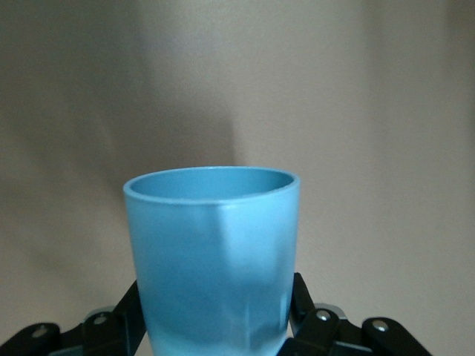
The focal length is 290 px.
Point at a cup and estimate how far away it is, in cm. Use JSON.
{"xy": [213, 229], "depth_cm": 9.5}
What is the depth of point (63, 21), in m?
0.17
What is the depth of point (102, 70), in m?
0.18
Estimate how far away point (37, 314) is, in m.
0.20
